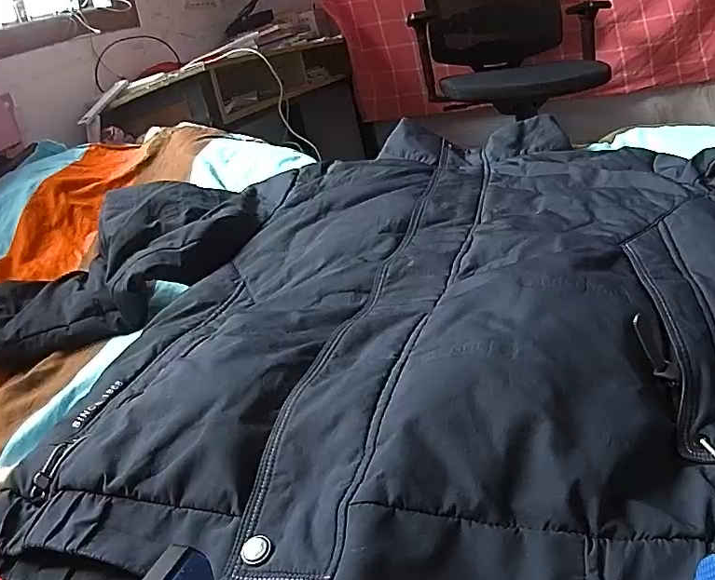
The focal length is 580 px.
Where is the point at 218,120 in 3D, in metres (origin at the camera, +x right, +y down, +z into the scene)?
(-0.319, -0.386, 1.237)

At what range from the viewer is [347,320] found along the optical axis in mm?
388

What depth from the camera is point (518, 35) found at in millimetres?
1727

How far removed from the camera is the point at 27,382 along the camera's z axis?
1.689 ft

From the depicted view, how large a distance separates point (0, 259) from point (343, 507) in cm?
76.6

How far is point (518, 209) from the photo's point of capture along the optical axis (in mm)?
503

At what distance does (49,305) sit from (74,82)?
915mm

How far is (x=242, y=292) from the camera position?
0.521 m

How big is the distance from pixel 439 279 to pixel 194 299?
9.45 inches

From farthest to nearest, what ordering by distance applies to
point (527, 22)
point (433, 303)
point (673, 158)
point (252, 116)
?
point (527, 22) → point (252, 116) → point (673, 158) → point (433, 303)

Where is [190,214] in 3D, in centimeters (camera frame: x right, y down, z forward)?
(-19.2, -9.0, 64.0)

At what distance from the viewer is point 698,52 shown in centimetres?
166.2

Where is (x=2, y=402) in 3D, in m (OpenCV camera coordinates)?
(-0.350, 0.090, 0.475)

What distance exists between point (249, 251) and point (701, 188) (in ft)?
1.445

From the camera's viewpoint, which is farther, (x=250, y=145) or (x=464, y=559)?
(x=250, y=145)

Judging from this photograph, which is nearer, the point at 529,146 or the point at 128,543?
the point at 128,543

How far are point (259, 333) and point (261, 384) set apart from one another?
72mm

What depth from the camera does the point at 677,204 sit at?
42.0 cm

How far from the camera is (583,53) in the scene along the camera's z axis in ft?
5.352

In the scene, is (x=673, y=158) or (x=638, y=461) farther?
(x=673, y=158)

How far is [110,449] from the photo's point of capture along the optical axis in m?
0.286

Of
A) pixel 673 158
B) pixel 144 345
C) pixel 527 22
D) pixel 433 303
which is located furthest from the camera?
pixel 527 22

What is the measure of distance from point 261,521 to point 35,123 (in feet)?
4.143
